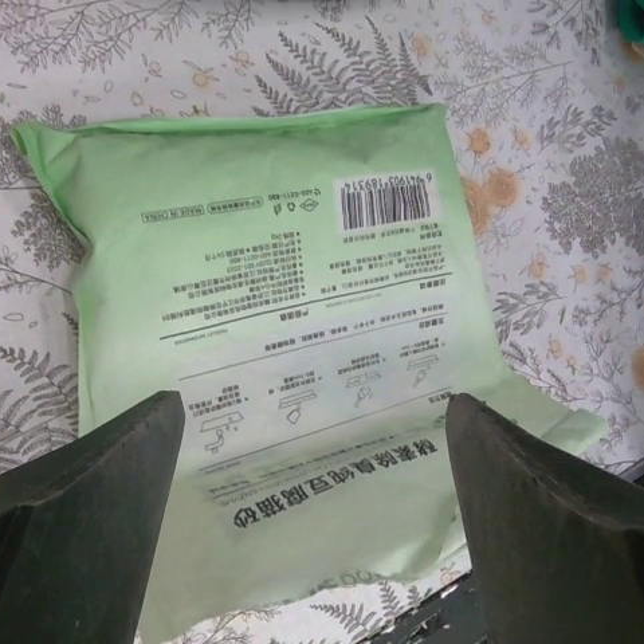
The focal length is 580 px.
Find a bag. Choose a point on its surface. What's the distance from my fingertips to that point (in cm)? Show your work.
Where the fingertips would meet: at (315, 401), depth: about 14.9 cm
Bag: at (279, 291), depth: about 31.6 cm
Ahead = object depth - fingertip depth = 31.6 - 14.9 = 16.7 cm
Right of the fingertips: about -2.2 cm
Down from the fingertips: about -3.9 cm
Straight-line distance = sqrt(ahead^2 + right^2 + down^2) = sqrt(16.7^2 + (-2.2)^2 + (-3.9)^2) = 17.3 cm
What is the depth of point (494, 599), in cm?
11.0
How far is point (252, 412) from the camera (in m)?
0.32
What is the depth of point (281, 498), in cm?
28.8
